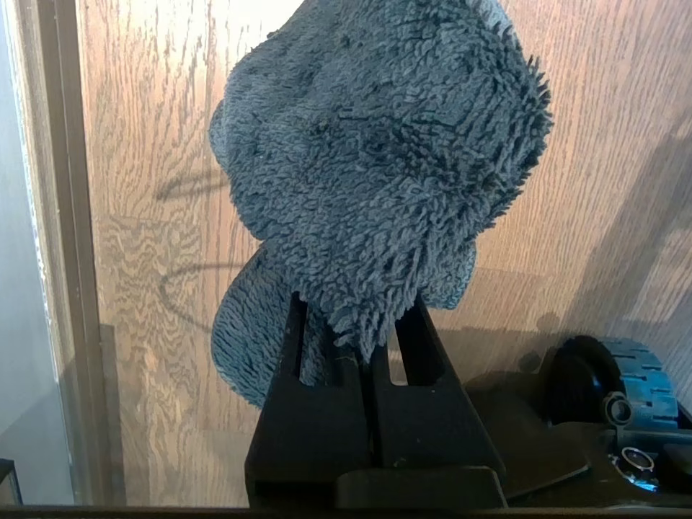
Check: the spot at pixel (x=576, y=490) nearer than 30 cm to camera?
no
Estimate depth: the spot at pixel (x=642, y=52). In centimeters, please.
The spot at pixel (x=642, y=52) sits about 45 cm away.
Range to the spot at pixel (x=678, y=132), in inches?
19 in, roughly.
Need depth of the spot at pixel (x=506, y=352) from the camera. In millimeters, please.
That's 605 mm.
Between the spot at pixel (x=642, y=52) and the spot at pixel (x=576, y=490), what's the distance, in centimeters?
That's roughly 39 cm.
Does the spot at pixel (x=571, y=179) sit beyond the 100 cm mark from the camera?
no
